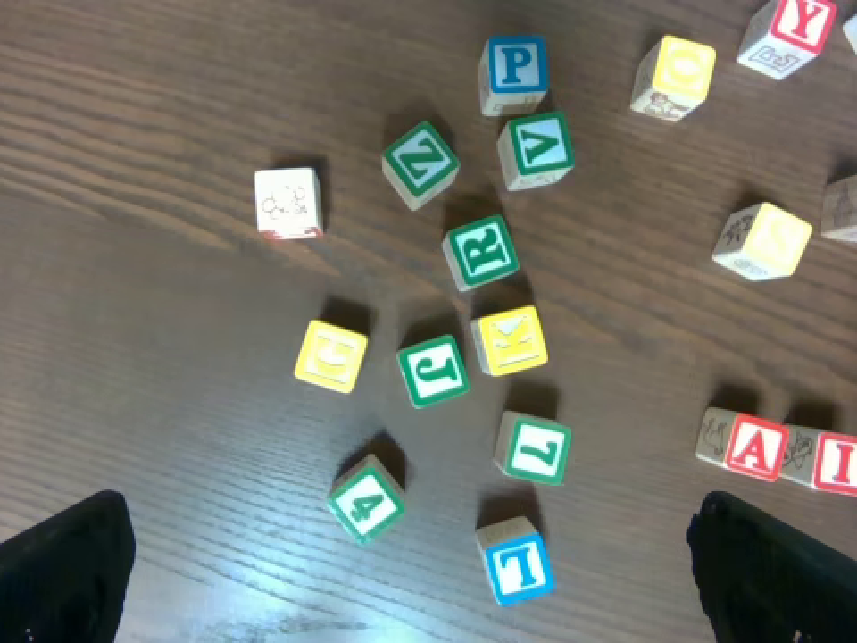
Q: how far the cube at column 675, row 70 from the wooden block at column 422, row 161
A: 141 mm or so.
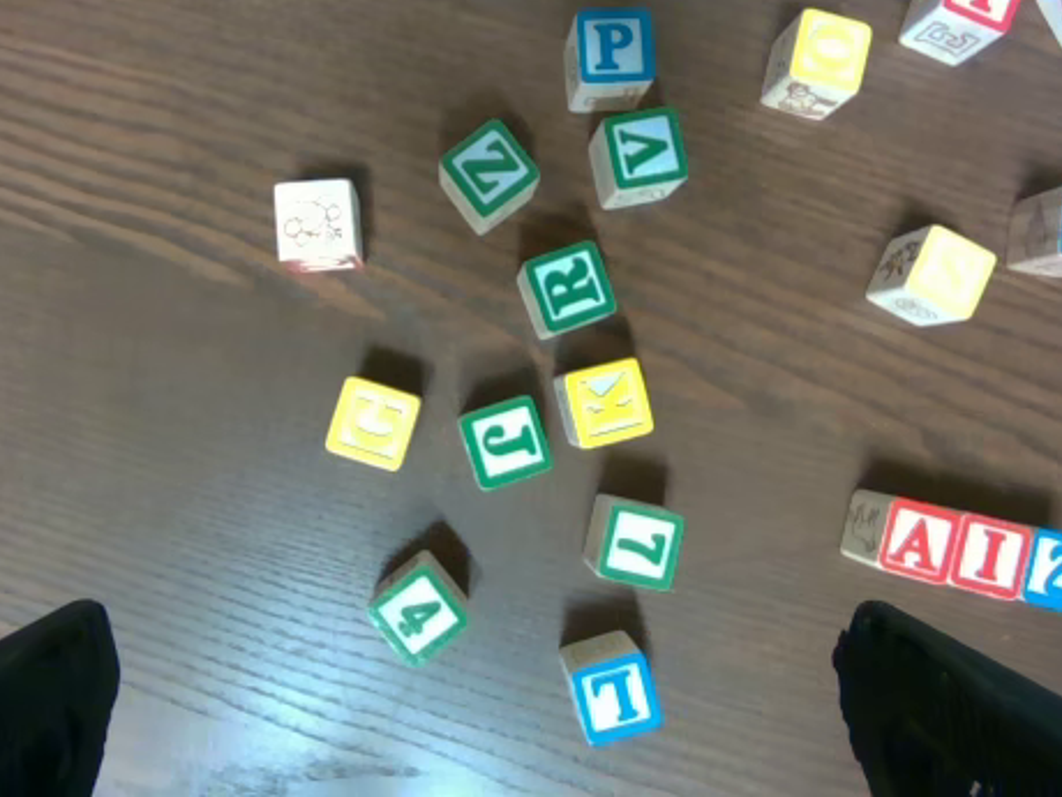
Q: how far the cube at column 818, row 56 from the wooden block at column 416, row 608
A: 270 mm or so.
